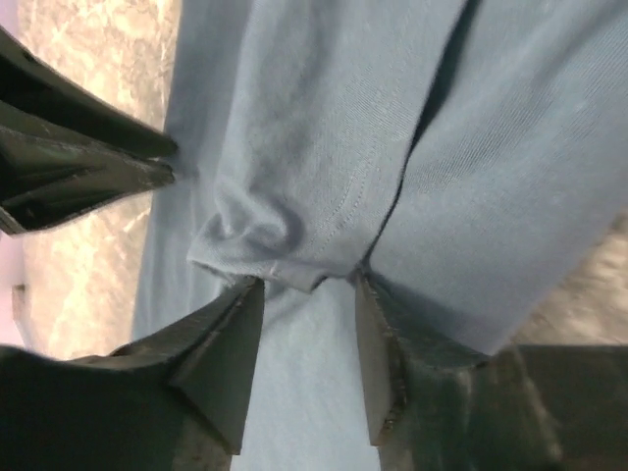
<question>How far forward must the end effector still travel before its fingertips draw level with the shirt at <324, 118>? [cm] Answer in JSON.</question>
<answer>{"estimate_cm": 4.7}</answer>
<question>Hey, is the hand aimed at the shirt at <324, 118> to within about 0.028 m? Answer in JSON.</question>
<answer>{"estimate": false}</answer>
